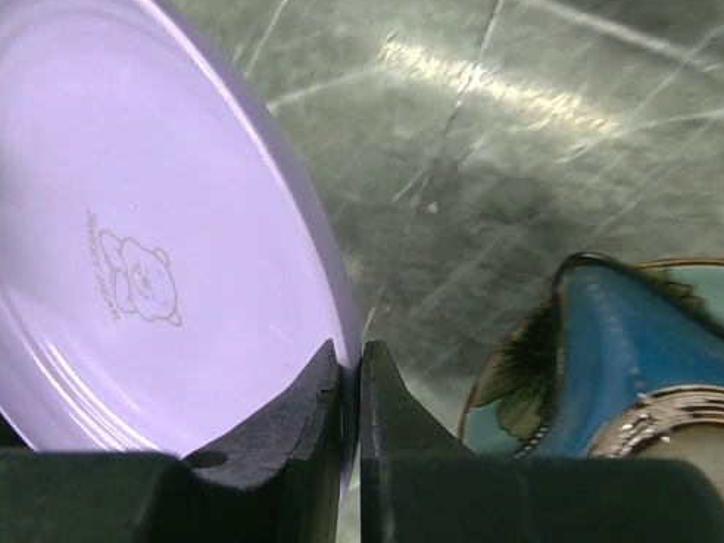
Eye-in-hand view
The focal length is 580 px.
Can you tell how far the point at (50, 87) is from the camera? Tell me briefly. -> The distance between the lens and the point at (50, 87) is 17.1 centimeters.
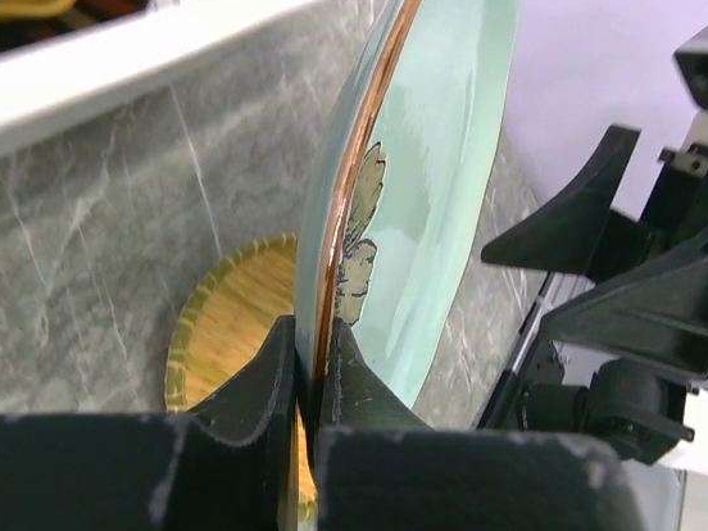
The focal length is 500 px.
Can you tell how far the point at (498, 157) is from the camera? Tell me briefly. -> The distance between the lens and the point at (498, 157) is 60.5 centimeters.
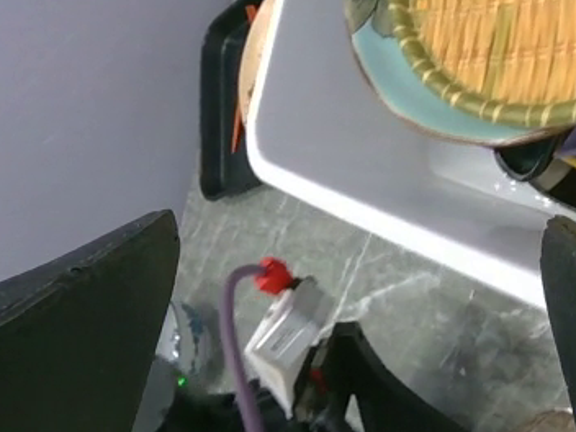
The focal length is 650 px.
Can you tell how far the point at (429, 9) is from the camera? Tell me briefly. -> The distance between the lens and the point at (429, 9) is 29.8 centimeters.
